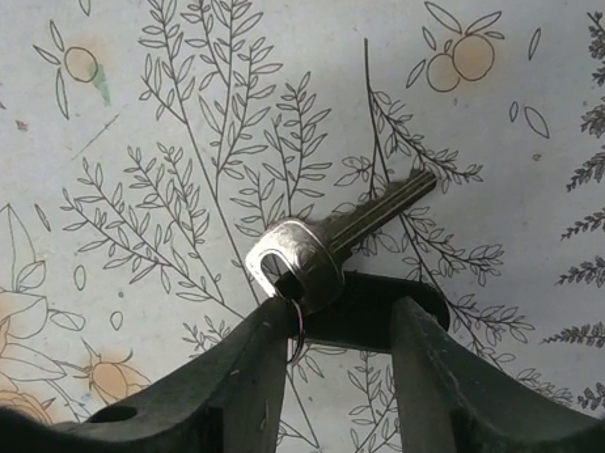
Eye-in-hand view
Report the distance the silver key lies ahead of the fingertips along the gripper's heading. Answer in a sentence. Counting only the direction the gripper points, the silver key is ahead of the jaw tips by 1 cm.
